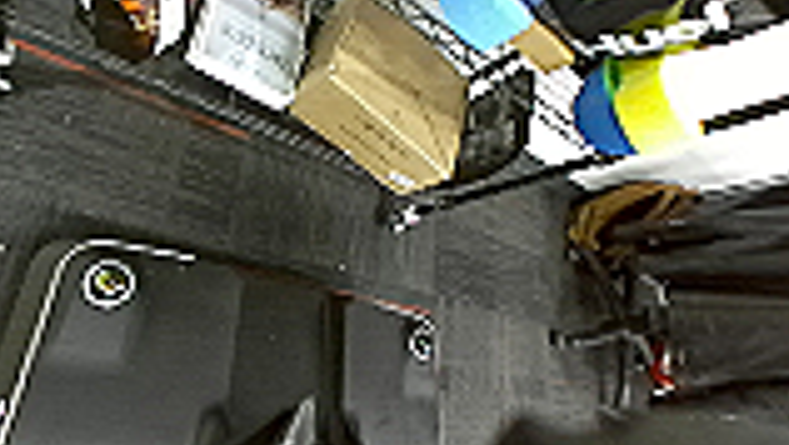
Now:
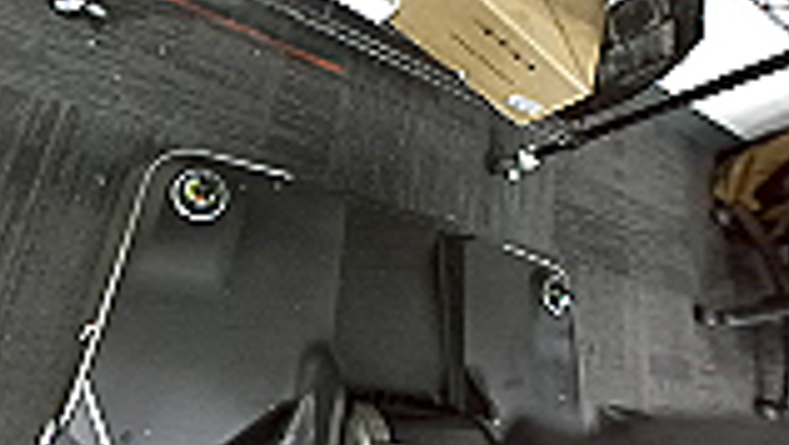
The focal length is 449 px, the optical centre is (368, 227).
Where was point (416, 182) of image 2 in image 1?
[313, 237]
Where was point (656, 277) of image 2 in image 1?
[519, 309]
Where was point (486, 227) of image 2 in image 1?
[375, 273]
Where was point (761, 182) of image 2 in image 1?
[601, 226]
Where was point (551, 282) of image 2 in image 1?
[418, 333]
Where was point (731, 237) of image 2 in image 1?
[580, 271]
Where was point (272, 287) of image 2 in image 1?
[173, 360]
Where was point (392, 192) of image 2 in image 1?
[289, 246]
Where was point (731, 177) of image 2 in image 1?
[579, 222]
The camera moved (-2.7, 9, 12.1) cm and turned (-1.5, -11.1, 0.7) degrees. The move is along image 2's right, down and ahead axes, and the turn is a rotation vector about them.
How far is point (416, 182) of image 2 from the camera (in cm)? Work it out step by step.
Same point in image 1: (313, 237)
Lens distortion: small
With the camera's turn undone = (313, 237) rotated by (1.5, 11.1, -0.7) degrees = (400, 225)
Shift in y = 225 − 182 = 43 px
Pixels from centre = 225 − 227 = -2 px
Depth = (focal length × move down − pixels from centre × move ahead) / shift = (449 × 9 − (-2) × 12.1) / 43 = (4041 − (-24.2)) / 43 = 4065.2 / 43 = 94.5 cm
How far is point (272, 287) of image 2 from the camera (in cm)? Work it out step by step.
Same point in image 1: (173, 360)
Lens distortion: small
With the camera's turn undone = (173, 360) rotated by (1.5, 11.1, -0.7) degrees = (272, 341)
Shift in y = 341 − 287 = 54 px
Pixels from centre = 341 − 227 = 114 px
Depth = (focal length × move down − pixels from centre × move ahead) / shift = (449 × 9 − 114 × 12.1) / 54 = (4041 − 1379.4) / 54 = 2661.6 / 54 = 49.3 cm
